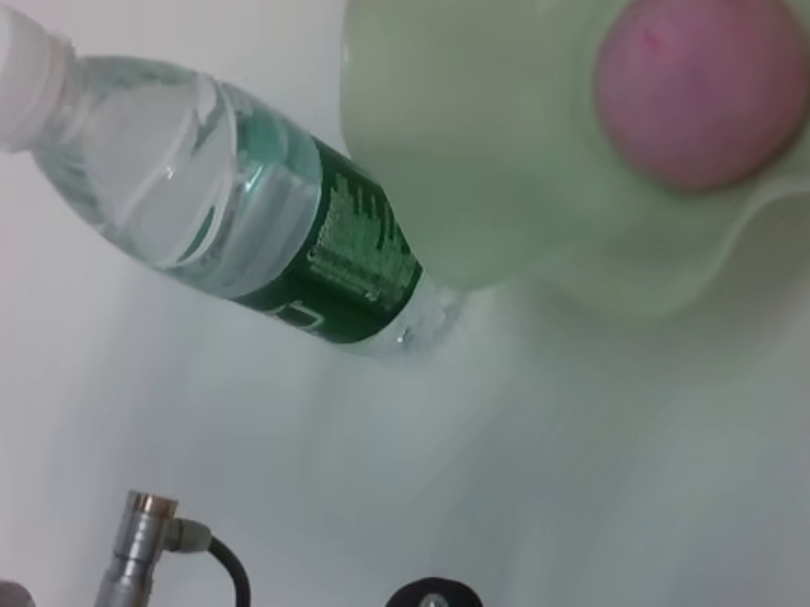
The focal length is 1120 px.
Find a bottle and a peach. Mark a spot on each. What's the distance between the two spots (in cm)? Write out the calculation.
Bottle: at (225, 184), depth ≈ 31.7 cm
Peach: at (705, 75), depth ≈ 32.1 cm
Difference across the image ≈ 13.9 cm
Depth difference = 32.1 - 31.7 = 0.4 cm
Straight-line distance = √(difference across the image² + depth difference²) = √(13.9² + 0.4²) = 13.9 cm
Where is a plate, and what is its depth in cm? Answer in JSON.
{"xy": [485, 184], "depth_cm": 37.3}
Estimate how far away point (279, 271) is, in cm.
33.9
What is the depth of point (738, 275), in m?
0.350
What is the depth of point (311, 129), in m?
0.470
